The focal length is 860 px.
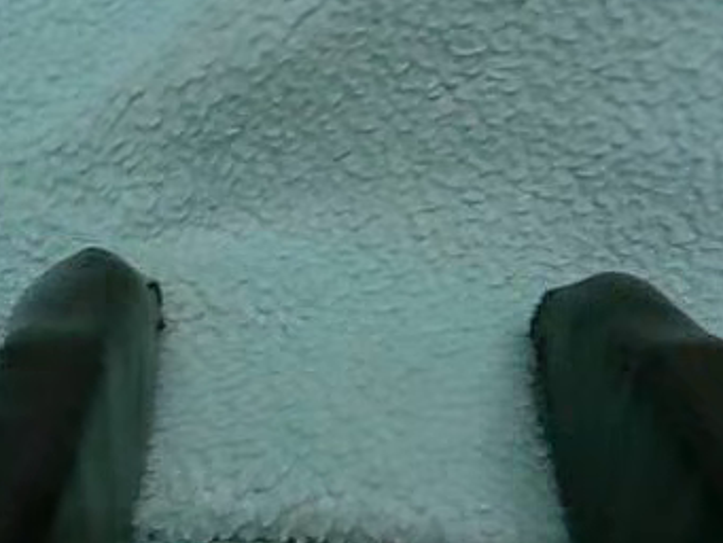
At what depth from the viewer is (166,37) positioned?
0.11m

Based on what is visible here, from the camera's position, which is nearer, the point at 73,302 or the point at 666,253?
the point at 73,302

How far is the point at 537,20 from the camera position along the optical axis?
0.348 ft

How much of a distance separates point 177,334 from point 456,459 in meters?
0.03

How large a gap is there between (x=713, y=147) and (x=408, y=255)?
0.04 metres

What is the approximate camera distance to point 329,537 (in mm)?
86

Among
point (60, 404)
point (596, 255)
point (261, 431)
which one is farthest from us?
point (596, 255)

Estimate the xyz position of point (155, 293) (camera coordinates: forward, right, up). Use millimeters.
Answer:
(93, -22, -2)

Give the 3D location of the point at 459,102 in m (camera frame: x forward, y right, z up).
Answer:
(0.108, 0.012, 0.021)

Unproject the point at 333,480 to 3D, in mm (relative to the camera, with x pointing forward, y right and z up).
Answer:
(87, -3, -21)

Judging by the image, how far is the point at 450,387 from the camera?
9.7cm

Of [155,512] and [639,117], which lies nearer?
[155,512]

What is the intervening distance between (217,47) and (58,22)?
0.076 feet

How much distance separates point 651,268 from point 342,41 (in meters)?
0.05

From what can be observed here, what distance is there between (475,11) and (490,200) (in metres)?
0.02

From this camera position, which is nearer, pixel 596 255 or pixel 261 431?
pixel 261 431

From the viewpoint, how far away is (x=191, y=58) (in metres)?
0.10

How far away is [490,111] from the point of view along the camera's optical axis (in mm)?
108

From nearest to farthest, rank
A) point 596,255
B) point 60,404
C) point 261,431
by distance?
point 60,404 → point 261,431 → point 596,255

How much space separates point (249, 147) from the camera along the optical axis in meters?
0.10

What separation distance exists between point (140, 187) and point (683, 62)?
0.07 m

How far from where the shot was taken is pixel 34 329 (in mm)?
71

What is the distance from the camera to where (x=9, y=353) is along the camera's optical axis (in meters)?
0.07
